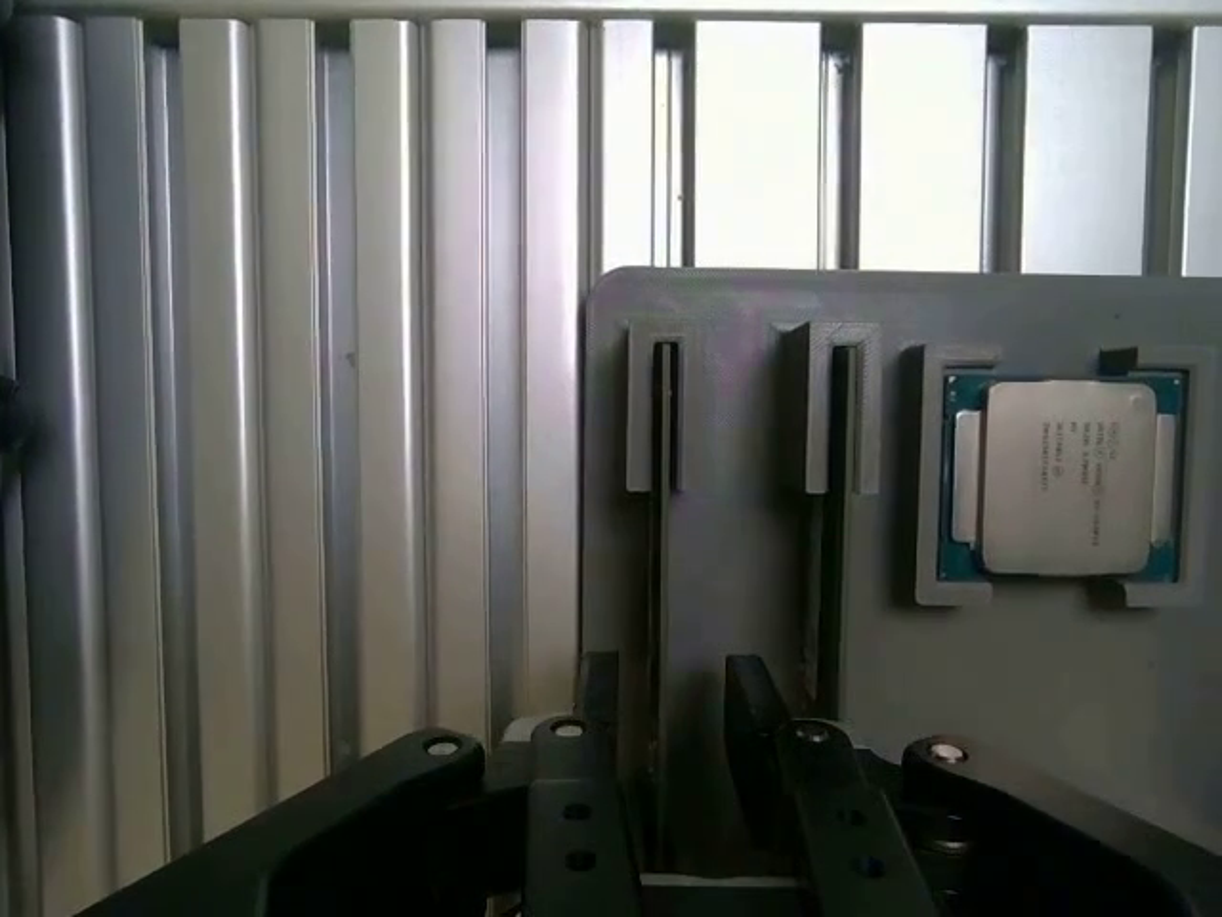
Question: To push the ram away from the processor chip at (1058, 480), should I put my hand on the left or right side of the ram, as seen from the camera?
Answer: right

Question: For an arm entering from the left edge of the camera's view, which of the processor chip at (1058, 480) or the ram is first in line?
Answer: the ram

